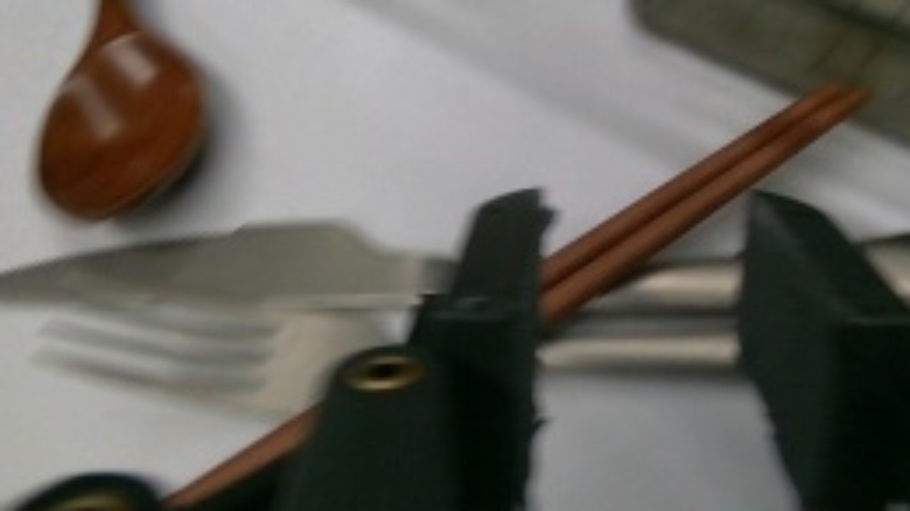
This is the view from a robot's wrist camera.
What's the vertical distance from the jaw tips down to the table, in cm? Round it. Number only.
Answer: 4
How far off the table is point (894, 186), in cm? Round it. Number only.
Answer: 0
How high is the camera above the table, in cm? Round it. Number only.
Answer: 14
